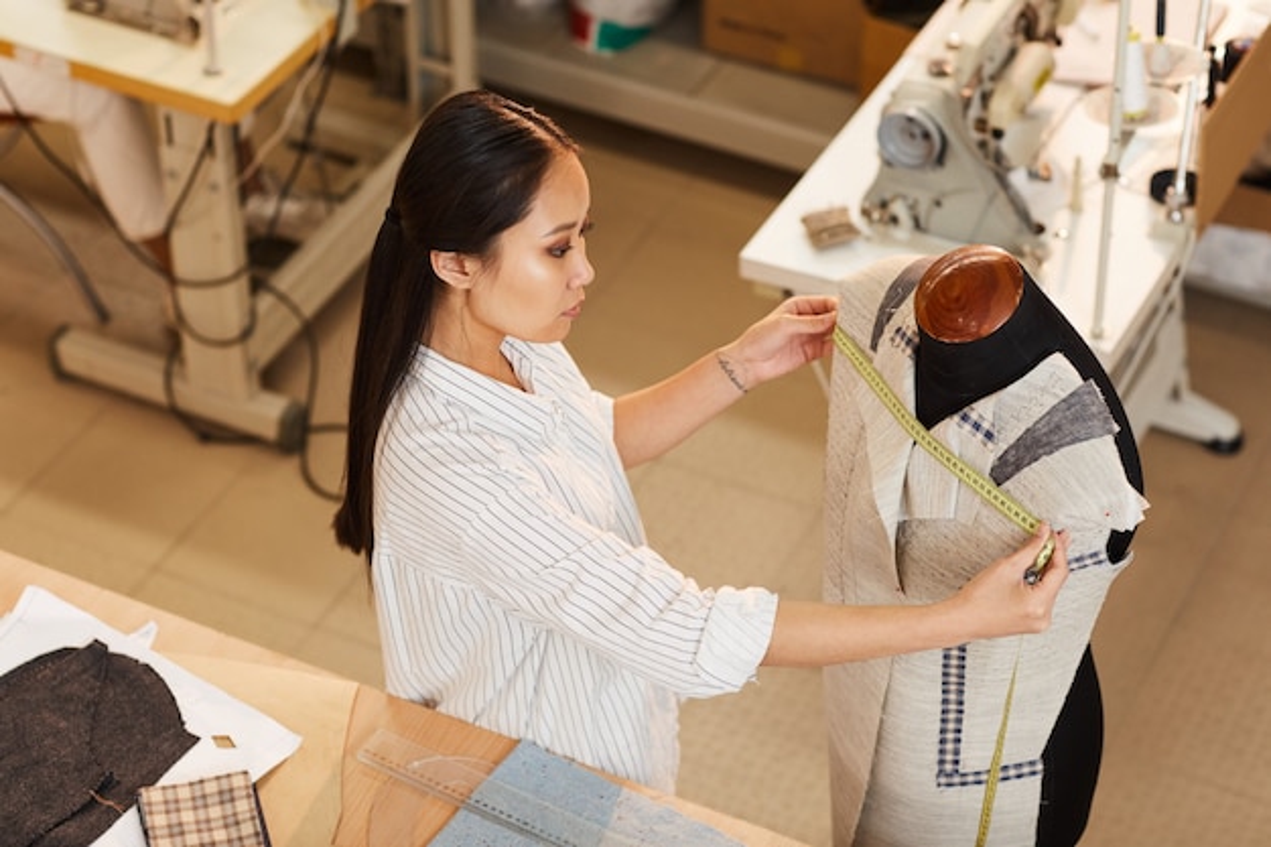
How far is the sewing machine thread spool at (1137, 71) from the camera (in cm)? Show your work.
Edge pixels: (1135, 32), (1135, 122)
Real size ≈ 13.1 cm
Apparent size = 122 − 32 = 90 px
Focal length ≈ 1880 px
Depth = focal length × real size / apparent size = 1880 × 13.1 / 90 = 273.6 cm
